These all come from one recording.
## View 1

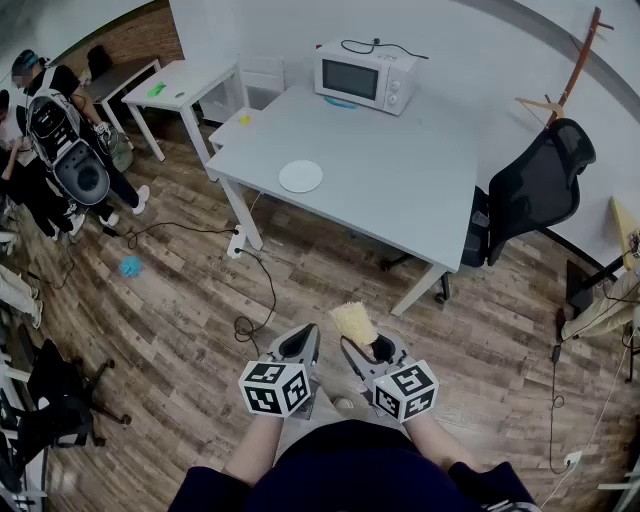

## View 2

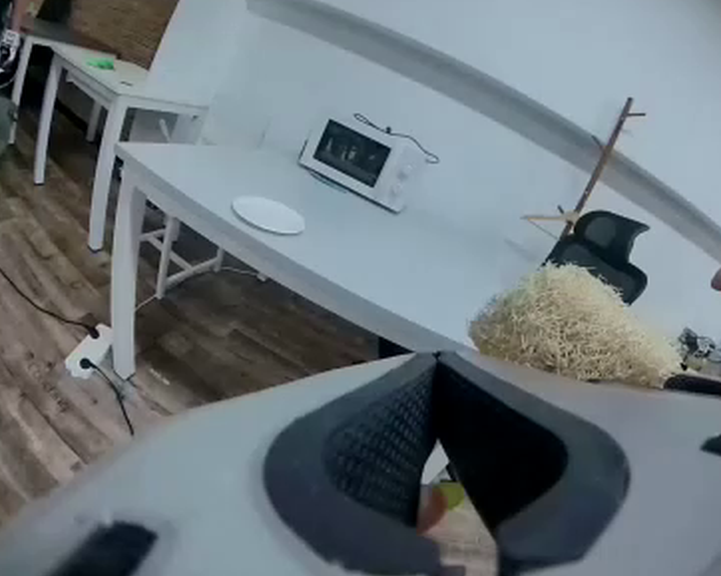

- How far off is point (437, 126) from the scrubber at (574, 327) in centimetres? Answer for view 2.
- Roughly 147.6 centimetres.
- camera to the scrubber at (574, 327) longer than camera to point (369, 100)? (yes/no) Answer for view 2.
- No.
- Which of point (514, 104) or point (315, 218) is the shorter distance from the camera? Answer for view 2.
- Point (315, 218).
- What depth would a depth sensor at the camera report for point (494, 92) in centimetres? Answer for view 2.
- Roughly 115.5 centimetres.
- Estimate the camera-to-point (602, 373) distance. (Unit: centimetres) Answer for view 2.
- Roughly 9.7 centimetres.
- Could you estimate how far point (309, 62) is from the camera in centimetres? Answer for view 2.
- Roughly 133.7 centimetres.
